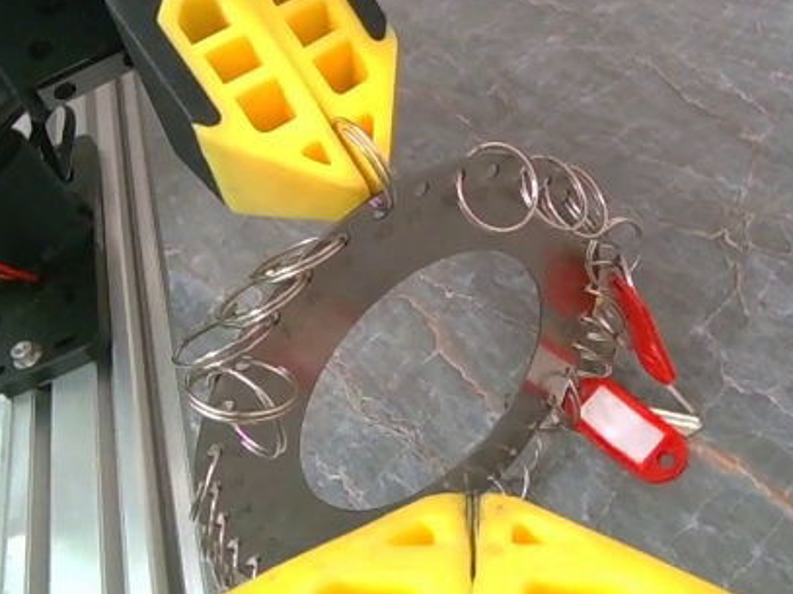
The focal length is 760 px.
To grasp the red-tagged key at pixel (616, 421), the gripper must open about 0.8 inches.
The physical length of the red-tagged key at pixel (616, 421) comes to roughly 1.7 inches.
